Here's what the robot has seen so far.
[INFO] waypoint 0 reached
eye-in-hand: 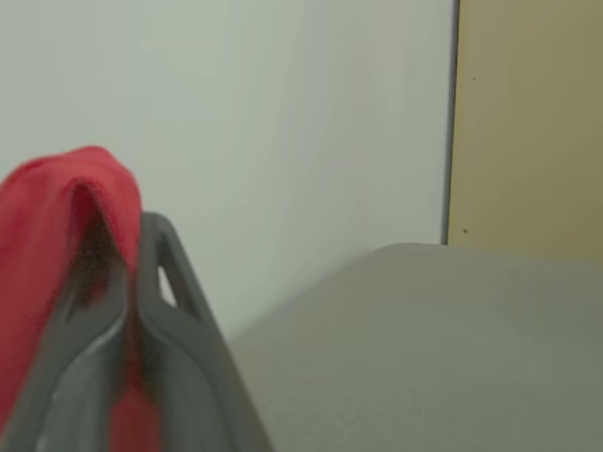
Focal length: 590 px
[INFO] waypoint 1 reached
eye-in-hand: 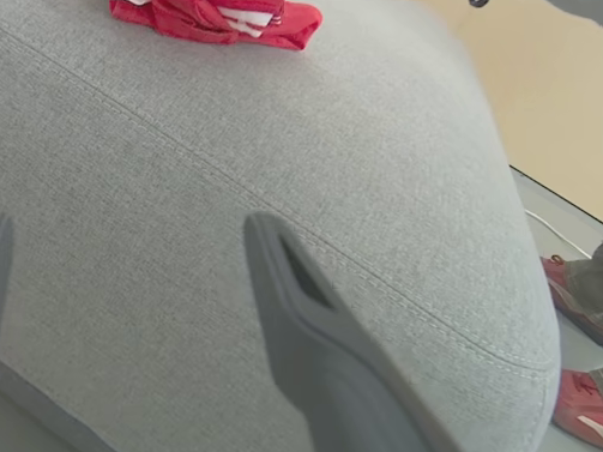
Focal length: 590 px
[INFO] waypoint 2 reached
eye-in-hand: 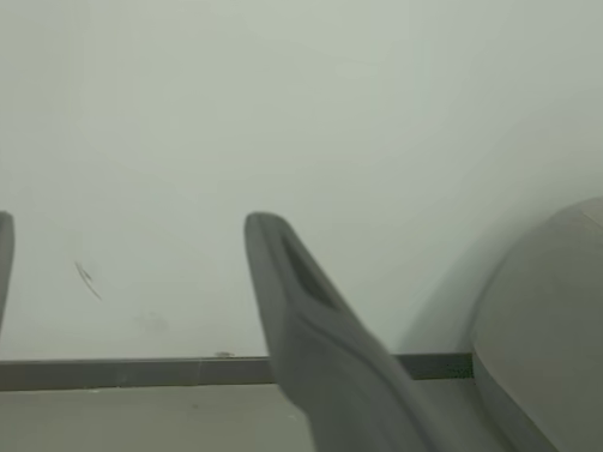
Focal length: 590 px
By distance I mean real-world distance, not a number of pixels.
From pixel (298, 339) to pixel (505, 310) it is 0.763 m.
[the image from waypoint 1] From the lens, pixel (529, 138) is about 1.925 m away.
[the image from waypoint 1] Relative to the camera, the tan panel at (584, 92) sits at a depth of 1.841 m.
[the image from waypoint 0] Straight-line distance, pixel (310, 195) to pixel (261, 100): 0.234 m.
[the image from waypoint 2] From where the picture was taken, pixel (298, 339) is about 0.104 m away.
